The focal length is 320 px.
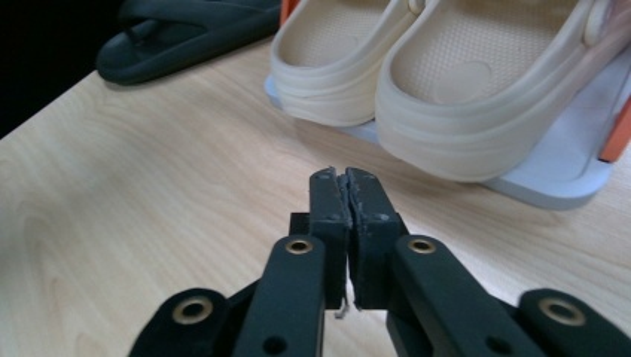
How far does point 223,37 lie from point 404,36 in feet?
0.709

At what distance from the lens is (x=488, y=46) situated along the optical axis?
18.8 centimetres

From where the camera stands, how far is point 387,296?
75mm

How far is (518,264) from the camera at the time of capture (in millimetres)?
159

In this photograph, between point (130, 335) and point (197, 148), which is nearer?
point (130, 335)

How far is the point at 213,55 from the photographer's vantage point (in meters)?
0.345

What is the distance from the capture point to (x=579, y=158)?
16.8 centimetres

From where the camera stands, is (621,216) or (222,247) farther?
(222,247)

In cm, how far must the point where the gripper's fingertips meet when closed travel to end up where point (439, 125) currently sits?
6.8

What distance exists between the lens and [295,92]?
0.202m

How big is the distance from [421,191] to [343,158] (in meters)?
0.059

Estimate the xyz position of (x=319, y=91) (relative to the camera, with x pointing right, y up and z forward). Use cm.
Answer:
(0.3, 5.2, 19.4)

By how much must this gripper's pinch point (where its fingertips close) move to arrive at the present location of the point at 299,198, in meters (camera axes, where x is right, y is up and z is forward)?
(-0.019, -0.007, 0.105)

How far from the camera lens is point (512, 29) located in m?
0.186

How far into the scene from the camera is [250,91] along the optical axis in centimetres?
29.9

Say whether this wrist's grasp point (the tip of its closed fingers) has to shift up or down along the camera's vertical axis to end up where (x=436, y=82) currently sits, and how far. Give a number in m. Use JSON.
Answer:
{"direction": "up", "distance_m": 0.061}

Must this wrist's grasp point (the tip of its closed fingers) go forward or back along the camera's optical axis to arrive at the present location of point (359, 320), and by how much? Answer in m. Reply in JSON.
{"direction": "forward", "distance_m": 0.052}

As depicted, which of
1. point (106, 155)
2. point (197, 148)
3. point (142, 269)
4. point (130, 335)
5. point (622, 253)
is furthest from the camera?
point (106, 155)

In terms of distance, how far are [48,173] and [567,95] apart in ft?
1.386

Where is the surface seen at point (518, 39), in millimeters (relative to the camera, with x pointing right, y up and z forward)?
(115, 78, 181)

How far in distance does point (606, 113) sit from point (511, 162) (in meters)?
0.068

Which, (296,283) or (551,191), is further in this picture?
(551,191)

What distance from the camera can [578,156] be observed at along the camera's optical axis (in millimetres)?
169

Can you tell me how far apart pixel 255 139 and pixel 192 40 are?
154 millimetres

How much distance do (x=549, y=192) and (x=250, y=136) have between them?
0.204m

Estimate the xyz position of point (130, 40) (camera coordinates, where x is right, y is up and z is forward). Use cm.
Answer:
(-22.4, 16.7, 39.0)

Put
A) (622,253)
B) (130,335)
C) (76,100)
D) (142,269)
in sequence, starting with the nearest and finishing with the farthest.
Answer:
1. (622,253)
2. (130,335)
3. (142,269)
4. (76,100)
